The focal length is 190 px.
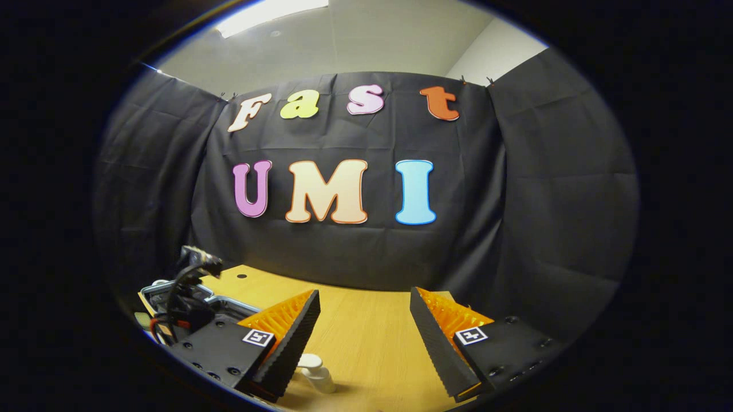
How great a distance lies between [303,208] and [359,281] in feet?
1.50

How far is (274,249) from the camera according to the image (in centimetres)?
80.7

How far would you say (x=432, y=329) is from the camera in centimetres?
8.5

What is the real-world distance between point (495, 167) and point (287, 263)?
3.743 ft

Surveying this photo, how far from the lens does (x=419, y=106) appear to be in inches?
29.63

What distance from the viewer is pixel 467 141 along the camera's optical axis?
715 millimetres

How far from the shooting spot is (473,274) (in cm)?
71.6

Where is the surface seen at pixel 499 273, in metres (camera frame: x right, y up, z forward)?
(0.624, -0.337, 0.648)

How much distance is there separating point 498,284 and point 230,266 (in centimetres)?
147.1

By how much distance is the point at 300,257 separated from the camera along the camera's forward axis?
80.1 centimetres

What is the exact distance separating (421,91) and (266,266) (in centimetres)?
135.0

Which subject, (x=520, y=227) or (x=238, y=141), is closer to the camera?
(x=520, y=227)

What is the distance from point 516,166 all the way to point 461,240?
478mm

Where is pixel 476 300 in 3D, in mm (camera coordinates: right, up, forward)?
(562, -520, 710)

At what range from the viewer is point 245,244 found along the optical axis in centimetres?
81.8

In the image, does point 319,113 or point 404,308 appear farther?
point 319,113

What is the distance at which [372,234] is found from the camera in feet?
2.51

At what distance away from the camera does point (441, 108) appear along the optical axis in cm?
73.7

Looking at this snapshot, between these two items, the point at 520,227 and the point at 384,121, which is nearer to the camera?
the point at 520,227

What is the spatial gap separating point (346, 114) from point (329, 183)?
0.42 meters

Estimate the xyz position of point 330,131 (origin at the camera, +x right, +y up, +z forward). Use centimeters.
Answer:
(-18.0, 44.1, 80.2)
